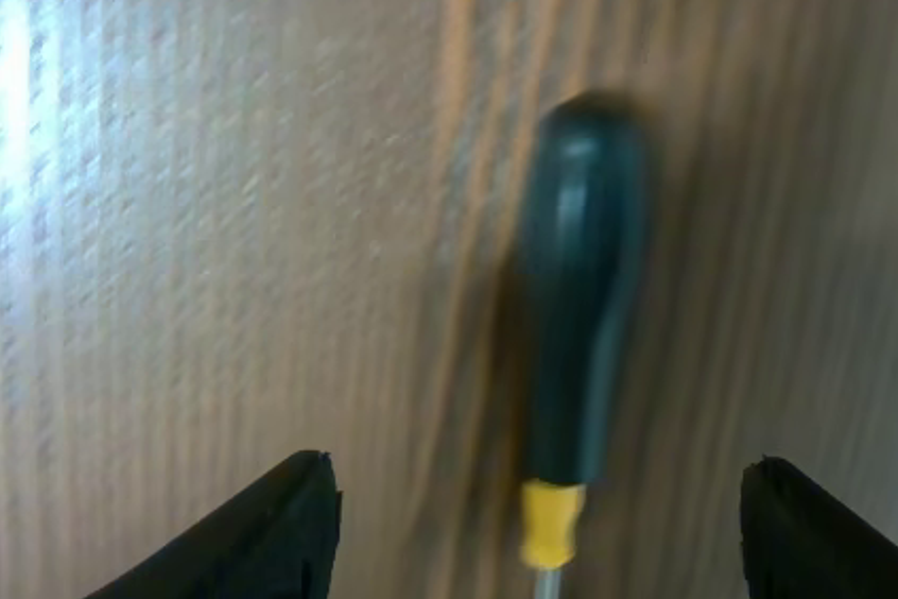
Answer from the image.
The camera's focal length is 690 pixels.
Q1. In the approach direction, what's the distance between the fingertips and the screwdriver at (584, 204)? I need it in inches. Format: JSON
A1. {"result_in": 2.4}

